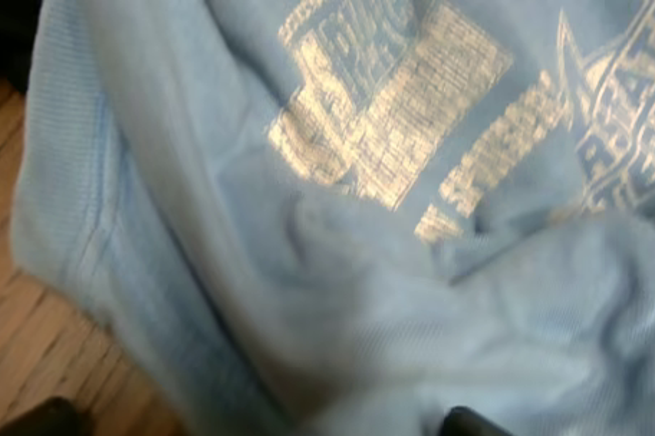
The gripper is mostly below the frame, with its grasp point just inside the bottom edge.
Measured from the fingertips, the fabric at pixel (377, 253) is 44 mm away.
